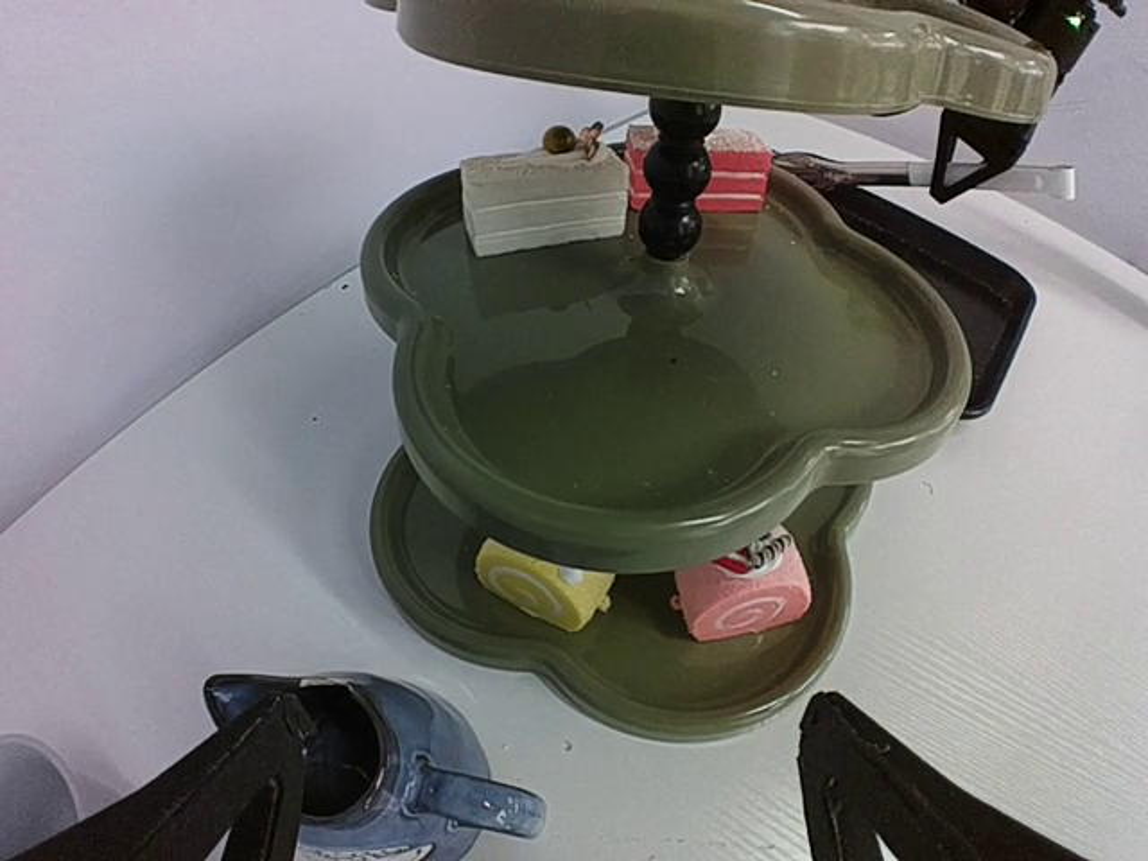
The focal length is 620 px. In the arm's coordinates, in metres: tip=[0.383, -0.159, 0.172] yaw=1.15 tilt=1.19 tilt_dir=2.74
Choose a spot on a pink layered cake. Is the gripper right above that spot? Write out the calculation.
Pink layered cake: at (756, 591)
Going straight down, the gripper lands at: (576, 826)
Gap right in the image ≈ 0.077 m
Gap up in the image ≈ 0.086 m
Image right, in the arm's axes = (cos(yaw), sin(yaw)) = (cos(1.15), sin(1.15)) = (0.408, 0.913)
Image up, in the arm's axes = (-sin(yaw), cos(yaw)) = (-0.913, 0.408)
Move = gap right × image right + gap up × image up = 0.077 × (0.408, 0.913) + 0.086 × (-0.913, 0.408) = (-0.047, 0.105) m
New position = tip + move = (0.383, -0.159) + (-0.047, 0.105) = (0.336, -0.054) m
Length of the move = √((-0.047)² + 0.105²) = 0.115 m
Lined up (within 0.02 m)? 0.115 ≥ 0.02, so no
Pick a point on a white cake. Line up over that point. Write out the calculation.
White cake: at (540, 198)
Going straight down, the gripper lands at: (576, 826)
Gap right in the image ≈ -0.006 m
Gap up in the image ≈ 0.208 m
Image right, in the arm's axes = (cos(yaw), sin(yaw)) = (cos(1.15), sin(1.15)) = (0.408, 0.913)
Image up, in the arm's axes = (-sin(yaw), cos(yaw)) = (-0.913, 0.408)
Move = gap right × image right + gap up × image up = -0.006 × (0.408, 0.913) + 0.208 × (-0.913, 0.408) = (-0.192, 0.079) m
New position = tip + move = (0.383, -0.159) + (-0.192, 0.079) = (0.191, -0.080) m
Length of the move = √((-0.192)² + 0.079²) = 0.208 m
Already lined up (within 0.02 m)? 0.208 ≥ 0.02, so no
